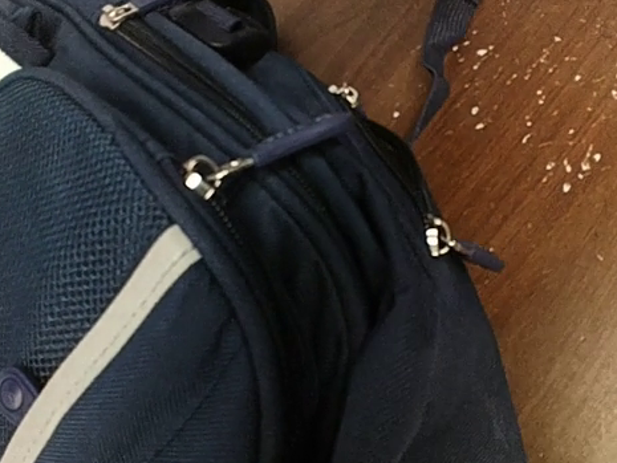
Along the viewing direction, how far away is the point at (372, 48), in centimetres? 25.3 centimetres
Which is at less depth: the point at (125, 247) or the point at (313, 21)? the point at (125, 247)
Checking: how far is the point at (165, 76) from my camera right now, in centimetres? 12.0 centimetres
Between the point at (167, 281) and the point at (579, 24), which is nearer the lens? the point at (167, 281)
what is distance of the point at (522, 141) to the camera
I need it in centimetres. 19.6 centimetres
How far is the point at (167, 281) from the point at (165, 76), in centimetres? 6.3 centimetres
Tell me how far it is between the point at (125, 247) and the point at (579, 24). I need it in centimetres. 25.1 centimetres
